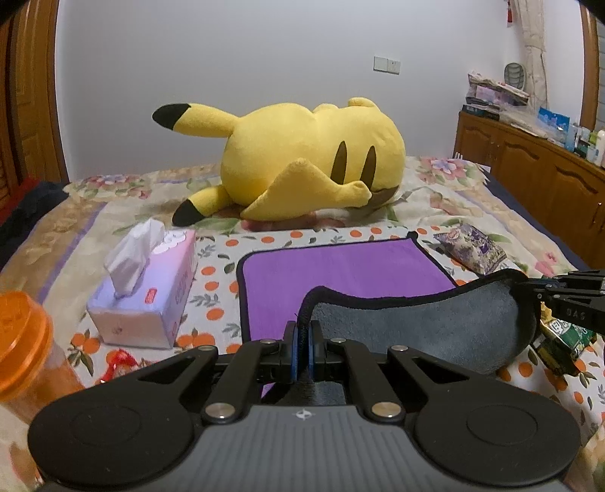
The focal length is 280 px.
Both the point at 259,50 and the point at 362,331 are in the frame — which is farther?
the point at 259,50

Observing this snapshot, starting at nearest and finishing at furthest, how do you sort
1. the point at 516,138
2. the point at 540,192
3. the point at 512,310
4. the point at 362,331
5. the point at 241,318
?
1. the point at 362,331
2. the point at 512,310
3. the point at 241,318
4. the point at 540,192
5. the point at 516,138

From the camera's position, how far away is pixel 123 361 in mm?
223

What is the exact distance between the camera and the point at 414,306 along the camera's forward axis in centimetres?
21.6

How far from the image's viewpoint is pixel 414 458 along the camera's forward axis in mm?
42

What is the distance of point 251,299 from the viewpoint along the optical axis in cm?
32.8

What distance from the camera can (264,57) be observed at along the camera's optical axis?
1.20m

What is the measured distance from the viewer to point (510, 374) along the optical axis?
238 mm

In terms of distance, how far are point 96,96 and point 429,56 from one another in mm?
2027

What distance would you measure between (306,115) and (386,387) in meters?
0.55

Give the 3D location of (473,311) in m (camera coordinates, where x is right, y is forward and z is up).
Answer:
(0.158, 0.228, -0.046)

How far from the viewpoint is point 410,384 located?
0.07 metres

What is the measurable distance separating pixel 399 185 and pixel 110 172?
1.64 m

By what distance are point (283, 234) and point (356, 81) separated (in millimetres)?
1376

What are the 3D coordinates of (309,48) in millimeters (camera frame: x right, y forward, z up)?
(20, 1210, 1164)

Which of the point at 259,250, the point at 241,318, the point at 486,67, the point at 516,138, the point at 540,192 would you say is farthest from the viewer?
the point at 486,67

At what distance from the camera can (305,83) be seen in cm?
132.9

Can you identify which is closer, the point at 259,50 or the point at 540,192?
the point at 540,192

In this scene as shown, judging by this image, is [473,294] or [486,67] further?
[486,67]

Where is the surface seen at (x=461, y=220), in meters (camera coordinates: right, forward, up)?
(0.365, 0.584, 0.098)

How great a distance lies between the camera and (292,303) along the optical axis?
32.7 cm

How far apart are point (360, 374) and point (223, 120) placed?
0.52 metres

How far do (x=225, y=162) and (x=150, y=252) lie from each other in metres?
0.28
